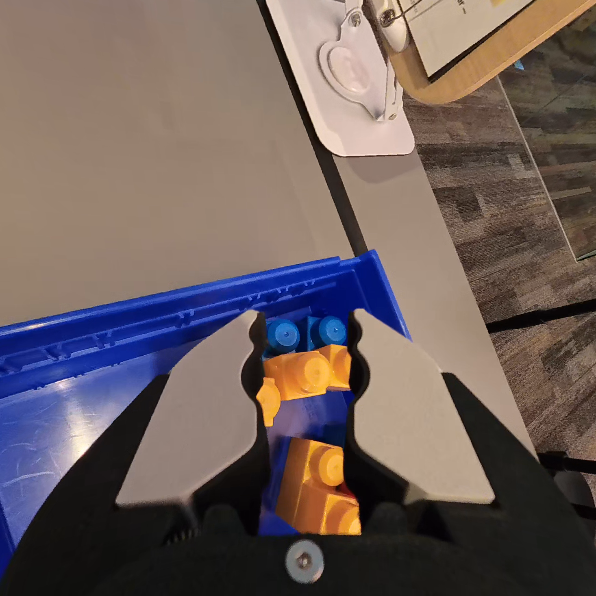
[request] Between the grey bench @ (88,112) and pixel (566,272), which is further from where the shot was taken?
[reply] pixel (566,272)
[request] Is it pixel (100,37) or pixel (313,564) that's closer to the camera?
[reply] pixel (313,564)
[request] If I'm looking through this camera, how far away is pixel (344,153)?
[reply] ~41.7 cm
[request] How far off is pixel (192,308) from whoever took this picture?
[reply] ~20.6 cm
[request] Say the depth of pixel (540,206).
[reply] ~215.9 cm
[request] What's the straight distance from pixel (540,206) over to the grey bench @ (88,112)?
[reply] ~259.6 cm
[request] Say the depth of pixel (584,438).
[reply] ~165.6 cm
